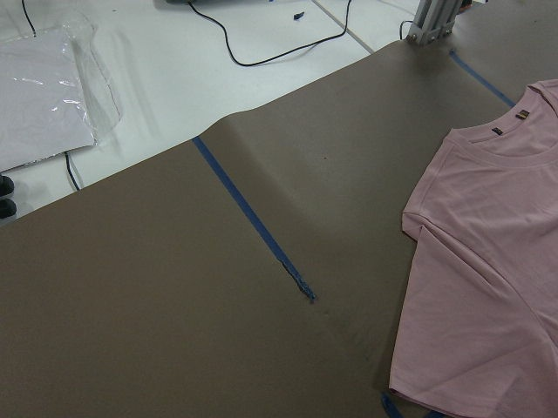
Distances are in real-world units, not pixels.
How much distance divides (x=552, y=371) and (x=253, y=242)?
12.47 inches

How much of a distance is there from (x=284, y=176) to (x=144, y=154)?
10.32 inches

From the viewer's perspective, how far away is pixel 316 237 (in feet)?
1.469

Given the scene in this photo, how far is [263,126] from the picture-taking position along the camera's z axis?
525 millimetres

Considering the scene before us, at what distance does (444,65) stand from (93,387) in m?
0.599

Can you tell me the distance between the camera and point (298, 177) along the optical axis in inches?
19.19

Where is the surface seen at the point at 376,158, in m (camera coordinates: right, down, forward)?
(0.120, -0.065, 0.505)

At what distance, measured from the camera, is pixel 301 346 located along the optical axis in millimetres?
389

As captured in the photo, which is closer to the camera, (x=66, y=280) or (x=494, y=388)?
(x=494, y=388)

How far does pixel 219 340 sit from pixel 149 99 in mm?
462

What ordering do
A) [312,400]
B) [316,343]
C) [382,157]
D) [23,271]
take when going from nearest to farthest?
1. [312,400]
2. [316,343]
3. [23,271]
4. [382,157]

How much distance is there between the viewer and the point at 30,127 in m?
0.639

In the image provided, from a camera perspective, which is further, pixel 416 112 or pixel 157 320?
pixel 416 112

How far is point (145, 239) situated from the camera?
0.440 m

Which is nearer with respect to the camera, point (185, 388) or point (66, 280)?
point (185, 388)

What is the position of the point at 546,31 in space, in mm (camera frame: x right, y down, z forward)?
(426, -288, 643)

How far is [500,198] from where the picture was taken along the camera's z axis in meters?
0.480

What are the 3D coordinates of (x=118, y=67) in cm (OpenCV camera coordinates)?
(-28.8, -25.7, 72.3)

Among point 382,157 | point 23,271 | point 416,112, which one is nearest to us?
point 23,271

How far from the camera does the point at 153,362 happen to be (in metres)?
0.377

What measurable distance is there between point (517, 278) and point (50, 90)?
73.6cm

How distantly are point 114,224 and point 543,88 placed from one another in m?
0.603

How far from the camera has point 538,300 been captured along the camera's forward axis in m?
0.418
